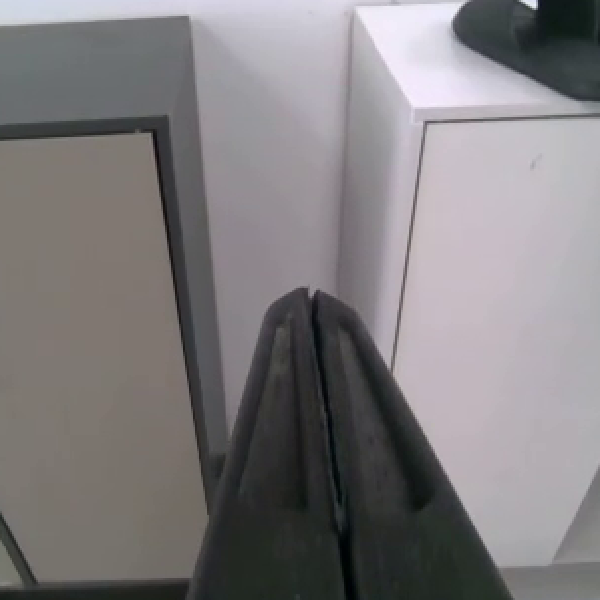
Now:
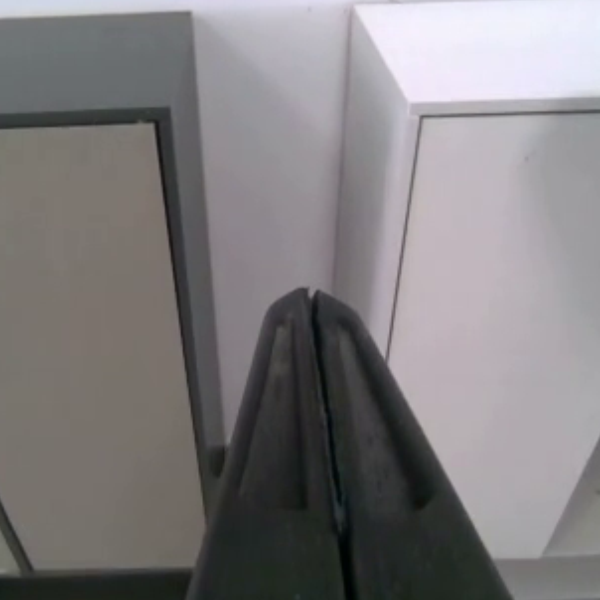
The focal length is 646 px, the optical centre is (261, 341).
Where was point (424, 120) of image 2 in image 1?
[429, 125]
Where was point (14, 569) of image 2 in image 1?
[18, 582]
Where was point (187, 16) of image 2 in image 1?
[184, 21]
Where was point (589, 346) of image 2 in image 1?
[599, 353]
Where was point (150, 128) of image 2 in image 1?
[147, 137]
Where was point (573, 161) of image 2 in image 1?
[582, 166]
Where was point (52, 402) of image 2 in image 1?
[53, 415]
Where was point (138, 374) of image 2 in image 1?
[139, 386]
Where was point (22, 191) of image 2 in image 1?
[18, 203]
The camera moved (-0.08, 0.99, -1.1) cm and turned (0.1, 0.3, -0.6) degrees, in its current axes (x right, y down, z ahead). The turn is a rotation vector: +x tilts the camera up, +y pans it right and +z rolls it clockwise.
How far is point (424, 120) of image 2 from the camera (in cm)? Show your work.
In image 1: (429, 125)
Lens distortion: small
With the camera's turn undone = (429, 125) rotated by (-0.1, -0.3, 0.6) degrees = (428, 128)
Disparity in y = 128 − 120 = 8 px, too small to triangulate
Depth ≈ 45.9 cm
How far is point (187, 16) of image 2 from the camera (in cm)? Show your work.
In image 1: (184, 21)
Lens distortion: small
With the camera's turn undone = (184, 21) rotated by (-0.1, -0.3, 0.6) degrees = (184, 21)
Disparity in y = 21 − 16 = 5 px, too small to triangulate
Depth ≈ 64.0 cm
